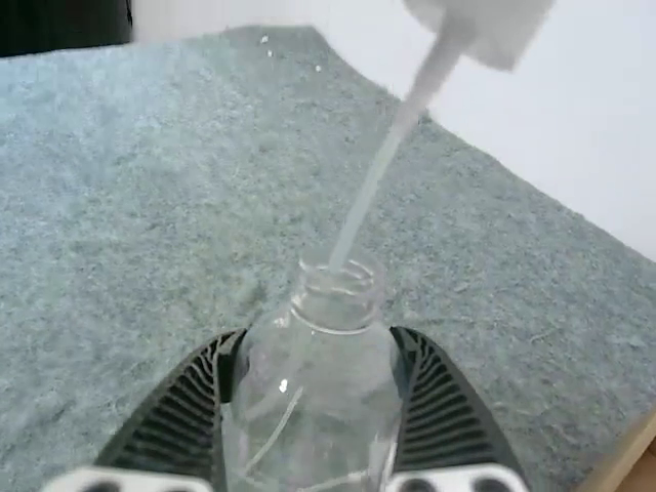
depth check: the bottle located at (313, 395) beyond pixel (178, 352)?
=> No.
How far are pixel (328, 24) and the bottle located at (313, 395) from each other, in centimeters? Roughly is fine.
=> 53 centimeters.
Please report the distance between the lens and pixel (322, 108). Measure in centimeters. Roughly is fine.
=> 46 centimeters.
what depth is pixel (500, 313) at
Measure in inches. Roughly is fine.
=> 13 inches.
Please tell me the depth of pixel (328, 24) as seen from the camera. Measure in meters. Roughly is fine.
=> 0.55 meters.
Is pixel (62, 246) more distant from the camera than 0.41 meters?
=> No.
